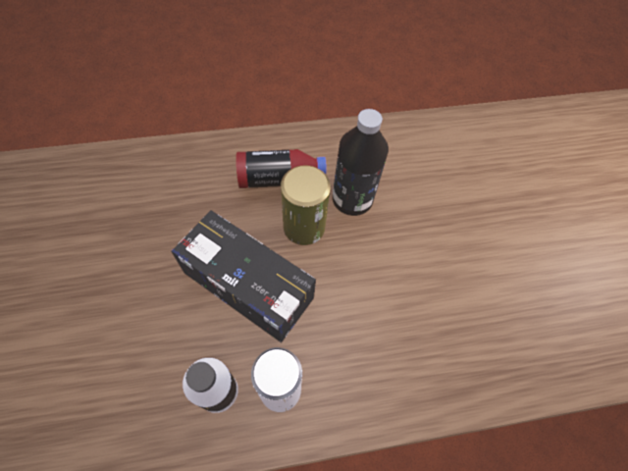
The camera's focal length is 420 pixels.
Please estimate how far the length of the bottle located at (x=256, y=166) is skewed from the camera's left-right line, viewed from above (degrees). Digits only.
5
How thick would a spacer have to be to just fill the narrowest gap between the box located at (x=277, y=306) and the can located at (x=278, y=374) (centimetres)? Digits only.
3.5
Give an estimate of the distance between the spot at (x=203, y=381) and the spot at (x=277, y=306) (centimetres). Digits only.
12.6
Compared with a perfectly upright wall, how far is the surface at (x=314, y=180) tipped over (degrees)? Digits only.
90
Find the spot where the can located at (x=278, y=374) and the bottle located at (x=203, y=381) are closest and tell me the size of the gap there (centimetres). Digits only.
2.9
